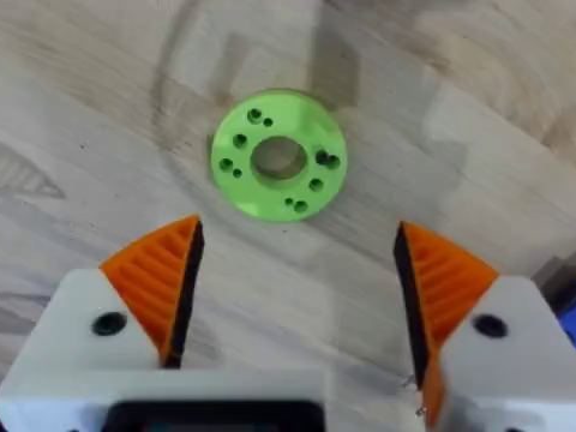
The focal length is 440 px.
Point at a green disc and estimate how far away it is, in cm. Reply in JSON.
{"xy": [282, 196], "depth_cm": 29.4}
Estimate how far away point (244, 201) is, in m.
0.295
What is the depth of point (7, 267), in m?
0.347
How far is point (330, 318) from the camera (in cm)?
36.6
